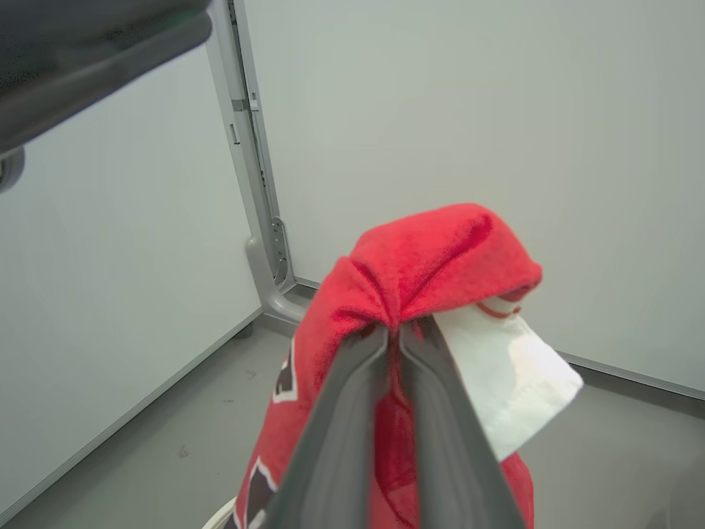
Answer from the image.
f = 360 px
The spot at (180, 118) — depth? Estimated at 563mm.
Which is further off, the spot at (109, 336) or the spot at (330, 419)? That's the spot at (109, 336).
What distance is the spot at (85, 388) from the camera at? 536mm, roughly.
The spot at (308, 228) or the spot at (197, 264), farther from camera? the spot at (308, 228)
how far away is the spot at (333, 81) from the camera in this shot Close to 620mm.
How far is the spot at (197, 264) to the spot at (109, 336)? approx 171mm
